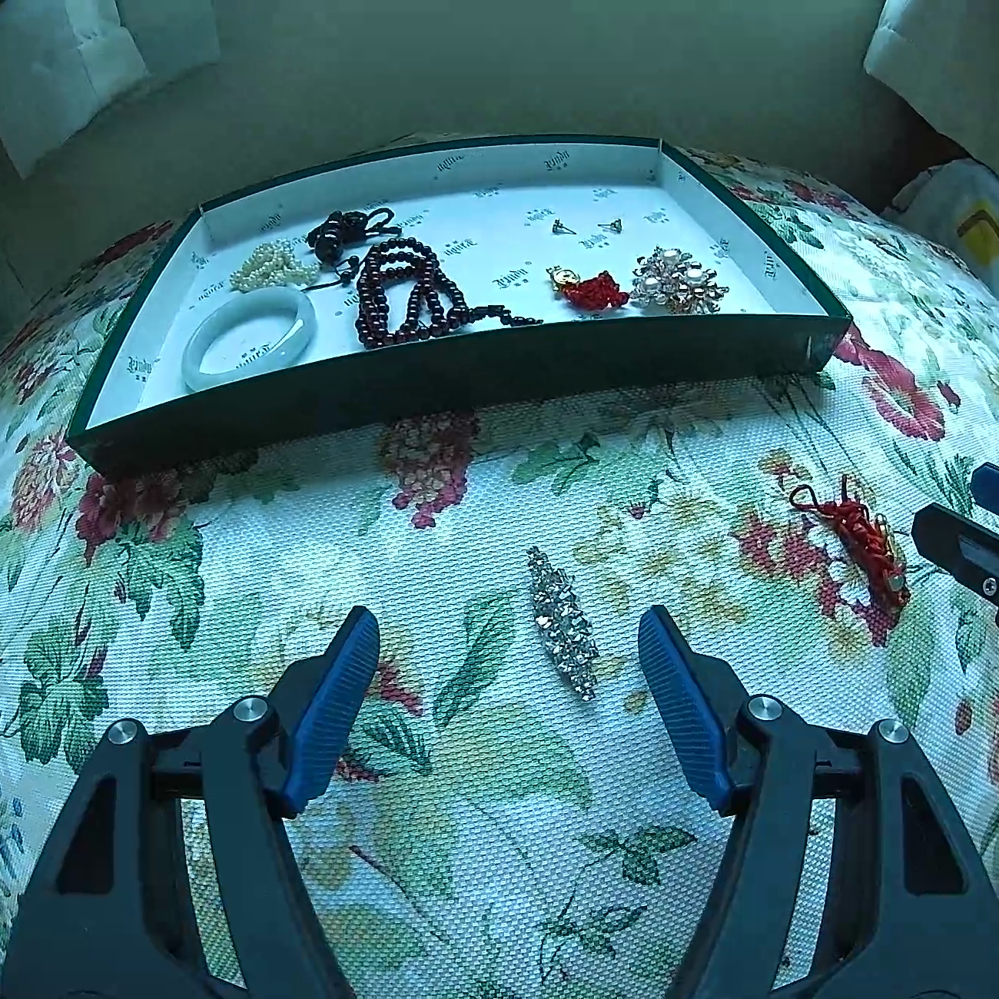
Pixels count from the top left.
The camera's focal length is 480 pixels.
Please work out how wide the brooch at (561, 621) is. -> 1.3 cm
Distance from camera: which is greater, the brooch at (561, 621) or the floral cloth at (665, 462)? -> The floral cloth
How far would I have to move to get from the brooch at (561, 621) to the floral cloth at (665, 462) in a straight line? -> 6.7 cm
